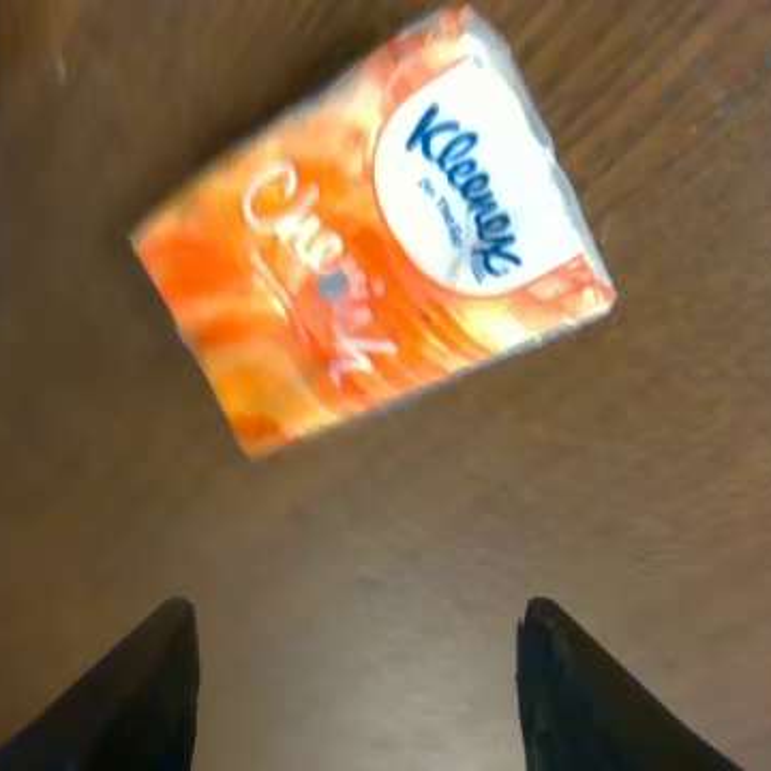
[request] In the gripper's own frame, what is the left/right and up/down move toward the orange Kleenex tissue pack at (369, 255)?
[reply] right 0.4 cm, up 4.1 cm
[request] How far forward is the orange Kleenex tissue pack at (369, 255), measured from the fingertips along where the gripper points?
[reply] 4.9 cm
